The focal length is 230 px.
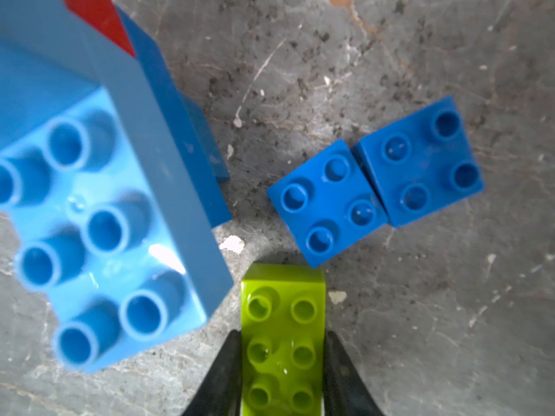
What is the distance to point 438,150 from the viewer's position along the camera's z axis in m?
0.07

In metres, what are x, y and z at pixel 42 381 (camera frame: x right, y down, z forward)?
(-0.122, 0.084, 0.126)

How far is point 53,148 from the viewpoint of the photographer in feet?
0.15

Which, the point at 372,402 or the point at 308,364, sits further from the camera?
the point at 308,364

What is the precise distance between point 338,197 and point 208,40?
82 millimetres

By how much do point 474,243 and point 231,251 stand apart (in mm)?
103

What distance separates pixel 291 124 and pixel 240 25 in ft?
0.14

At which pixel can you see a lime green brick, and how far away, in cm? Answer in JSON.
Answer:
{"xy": [283, 346], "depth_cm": 8.6}

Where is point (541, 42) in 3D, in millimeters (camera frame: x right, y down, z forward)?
(100, -58, 84)

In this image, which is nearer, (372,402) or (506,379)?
(372,402)

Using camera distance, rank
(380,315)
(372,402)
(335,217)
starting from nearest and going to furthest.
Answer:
1. (372,402)
2. (335,217)
3. (380,315)

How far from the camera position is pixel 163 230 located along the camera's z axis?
48 millimetres

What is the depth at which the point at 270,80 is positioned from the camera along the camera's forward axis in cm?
9.8

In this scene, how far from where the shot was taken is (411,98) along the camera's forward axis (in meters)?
0.09

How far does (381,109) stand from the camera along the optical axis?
9.3cm

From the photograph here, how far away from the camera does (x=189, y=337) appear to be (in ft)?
0.37

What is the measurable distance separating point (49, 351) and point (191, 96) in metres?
0.14

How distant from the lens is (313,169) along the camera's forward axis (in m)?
0.08
